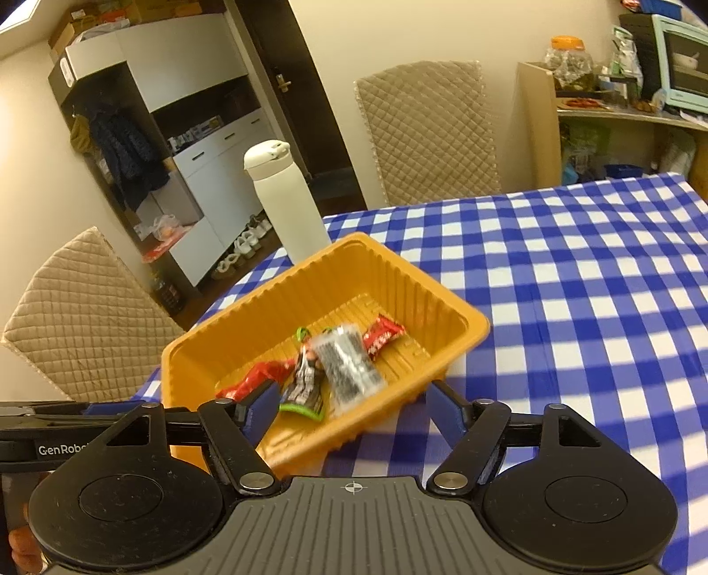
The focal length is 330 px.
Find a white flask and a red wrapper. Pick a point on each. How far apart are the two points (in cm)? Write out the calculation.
White flask: at (281, 186), depth ~ 40.4 cm
Red wrapper: at (384, 330), depth ~ 32.3 cm
Offset in the image plane ~ 21.7 cm
Depth offset = 40.4 - 32.3 = 8.1 cm
Straight-line distance = sqrt(offset in the image plane**2 + depth offset**2) = sqrt(21.7**2 + 8.1**2) = 23.2 cm
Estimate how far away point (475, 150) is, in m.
0.960
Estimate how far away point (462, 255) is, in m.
0.389
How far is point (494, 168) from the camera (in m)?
0.975
